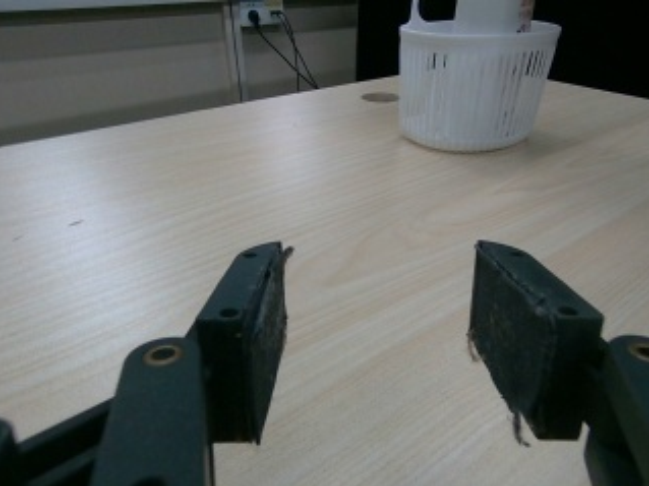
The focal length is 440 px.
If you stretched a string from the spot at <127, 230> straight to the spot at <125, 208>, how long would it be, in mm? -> Just about 34 mm.
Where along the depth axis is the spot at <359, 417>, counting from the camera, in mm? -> Around 161 mm.
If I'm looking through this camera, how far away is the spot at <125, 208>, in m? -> 0.309 m or so.
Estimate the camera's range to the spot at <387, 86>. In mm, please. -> Its depth is about 610 mm.
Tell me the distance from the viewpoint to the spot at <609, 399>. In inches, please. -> It's 2.4 in away.
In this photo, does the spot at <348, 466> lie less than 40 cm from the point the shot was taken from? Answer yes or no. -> yes
